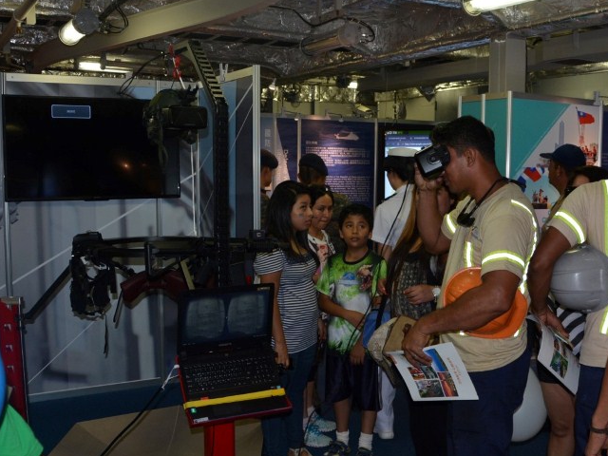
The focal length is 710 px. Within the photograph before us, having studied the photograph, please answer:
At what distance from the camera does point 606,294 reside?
226cm

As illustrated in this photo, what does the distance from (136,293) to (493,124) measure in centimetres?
355

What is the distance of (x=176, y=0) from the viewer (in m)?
6.69

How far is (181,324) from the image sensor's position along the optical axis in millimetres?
2666

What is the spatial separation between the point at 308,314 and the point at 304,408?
1003 millimetres

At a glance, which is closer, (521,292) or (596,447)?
(596,447)

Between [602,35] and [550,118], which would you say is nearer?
[550,118]

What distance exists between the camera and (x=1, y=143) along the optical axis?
15.5 feet

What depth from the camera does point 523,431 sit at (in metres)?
3.40

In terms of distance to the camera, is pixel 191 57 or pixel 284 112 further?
pixel 284 112

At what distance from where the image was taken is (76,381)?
505cm

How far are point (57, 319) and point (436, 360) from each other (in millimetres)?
3386

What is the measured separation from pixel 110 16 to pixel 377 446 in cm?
500

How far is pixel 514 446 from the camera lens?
4.07 m

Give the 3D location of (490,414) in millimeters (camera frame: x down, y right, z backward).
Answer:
(634, 634, -2365)

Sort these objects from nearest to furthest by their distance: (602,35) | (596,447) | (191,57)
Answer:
1. (596,447)
2. (191,57)
3. (602,35)

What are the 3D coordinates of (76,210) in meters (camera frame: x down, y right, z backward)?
(-0.12, -1.56, -5.00)

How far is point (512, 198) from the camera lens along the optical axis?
2.33 meters

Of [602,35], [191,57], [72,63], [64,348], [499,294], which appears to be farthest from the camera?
[72,63]

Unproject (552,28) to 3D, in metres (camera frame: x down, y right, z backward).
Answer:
(-1.66, 2.08, -5.84)

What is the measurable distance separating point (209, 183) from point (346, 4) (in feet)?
9.63

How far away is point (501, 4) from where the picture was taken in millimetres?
4961

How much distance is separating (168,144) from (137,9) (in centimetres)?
252
